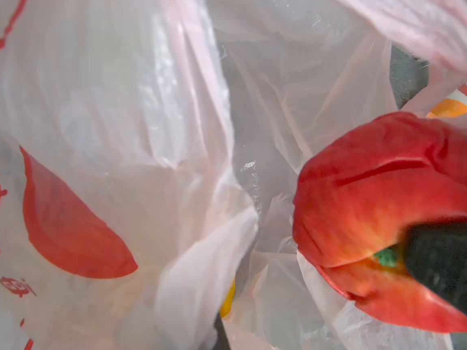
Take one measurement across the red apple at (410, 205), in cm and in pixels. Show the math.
Physical size ≈ 6.5 cm
Endpoints: (362, 311), (448, 125)
Size in the image = √((448 − 362)² + (311 − 125)²) = 205 px
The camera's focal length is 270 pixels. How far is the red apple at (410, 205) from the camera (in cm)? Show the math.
Depth = focal length × physical size ÷ size in the image = 270 × 6.5 ÷ 205 = 8.6 cm
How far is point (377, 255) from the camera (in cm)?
8.7
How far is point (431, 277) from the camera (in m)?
0.075
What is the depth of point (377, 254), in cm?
8.7
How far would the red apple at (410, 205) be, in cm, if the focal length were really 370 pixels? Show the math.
Depth = focal length × physical size ÷ size in the image = 370 × 6.5 ÷ 205 = 11.7 cm
